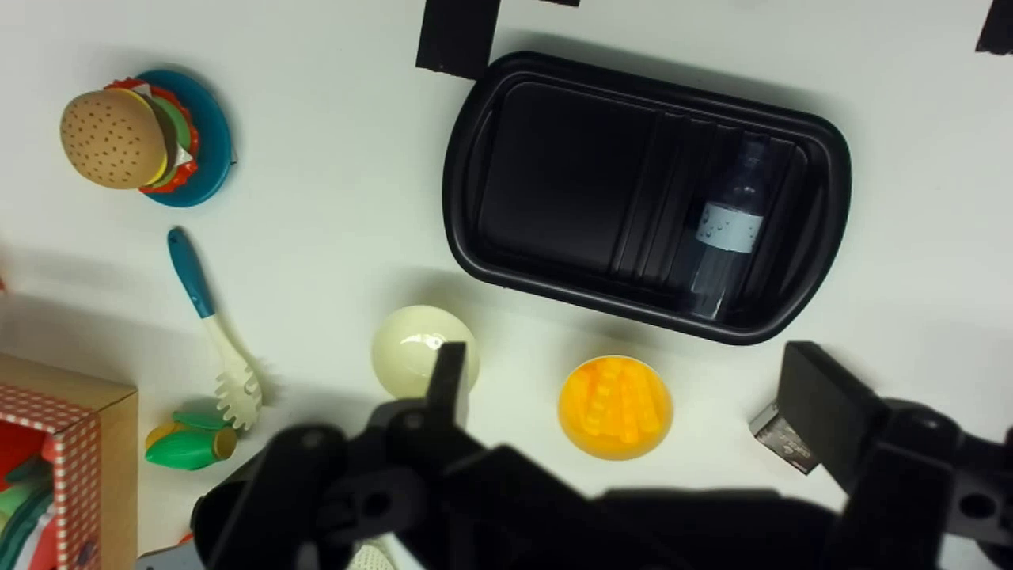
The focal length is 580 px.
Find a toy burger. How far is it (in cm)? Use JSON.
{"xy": [111, 139], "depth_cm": 38.1}
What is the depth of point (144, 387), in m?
0.515
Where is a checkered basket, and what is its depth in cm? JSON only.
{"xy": [79, 490], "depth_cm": 46.7}
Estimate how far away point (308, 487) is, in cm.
9.5
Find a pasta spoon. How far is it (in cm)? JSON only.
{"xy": [193, 276], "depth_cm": 46.3}
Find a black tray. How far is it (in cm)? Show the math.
Location: (566, 171)
Edges: (446, 156), (839, 244)
Span in pixels = sqrt((839 - 446)^2 + (244 - 156)^2) = 403 px
Actual span ≈ 25.8 cm
Depth = focal length * actual span / span in pixels = 580 * 25.8 / 403 = 37.1 cm
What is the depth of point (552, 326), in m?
0.445
